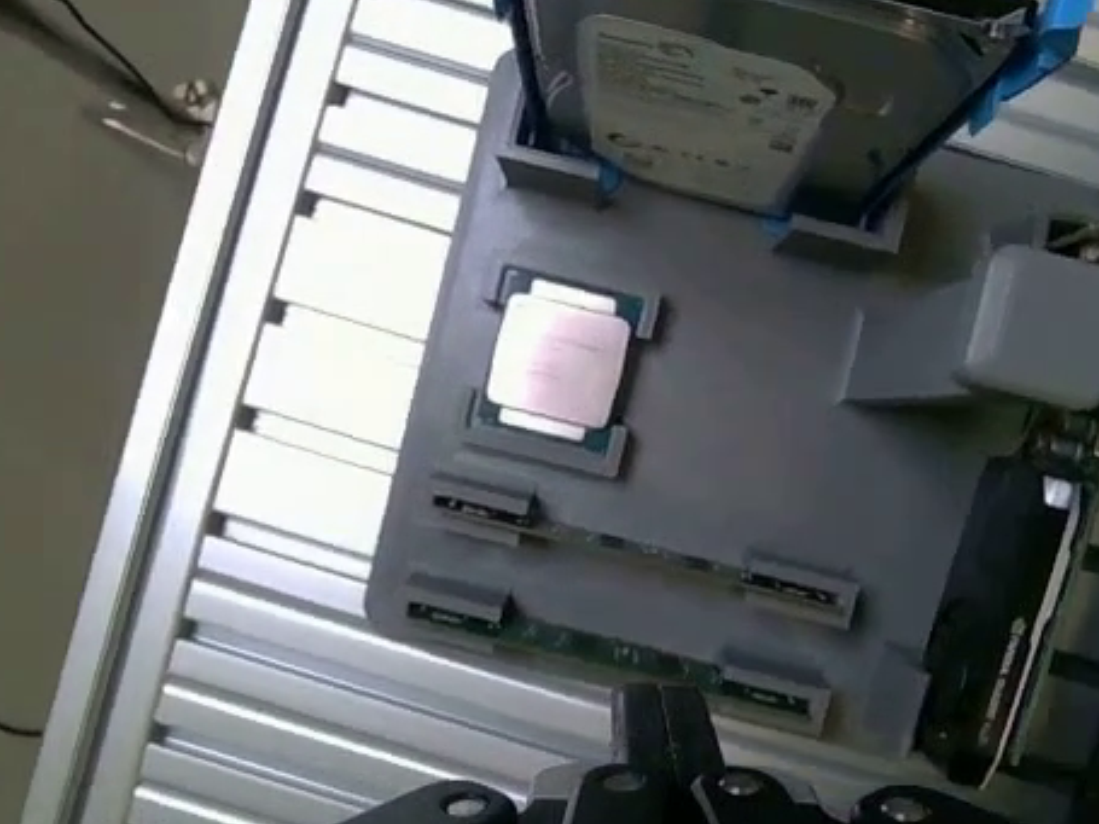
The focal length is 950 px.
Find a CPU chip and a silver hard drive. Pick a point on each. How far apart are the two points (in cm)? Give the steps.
CPU chip: at (563, 361), depth ≈ 31.4 cm
Silver hard drive: at (752, 64), depth ≈ 20.7 cm
Difference in the image plane ≈ 7.0 cm
Depth difference = 31.4 − 20.7 = 10.7 cm
Total distance = √(difference in the image plane² + depth difference²) = √(7.0² + 10.7²) = 12.8 cm
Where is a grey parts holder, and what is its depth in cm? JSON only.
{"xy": [778, 462], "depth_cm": 32.6}
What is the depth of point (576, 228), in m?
0.326
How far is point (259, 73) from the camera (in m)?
0.334
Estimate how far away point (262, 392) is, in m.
0.339
